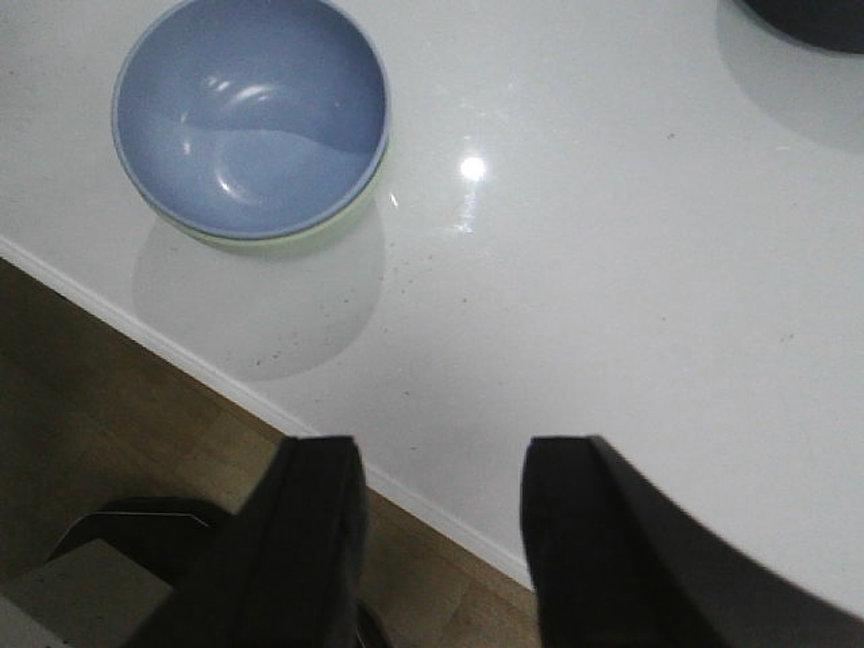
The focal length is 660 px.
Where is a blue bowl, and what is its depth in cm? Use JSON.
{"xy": [250, 116], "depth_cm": 38.1}
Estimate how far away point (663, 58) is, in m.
0.431
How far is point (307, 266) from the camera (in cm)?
37.5
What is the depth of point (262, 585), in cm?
7.7
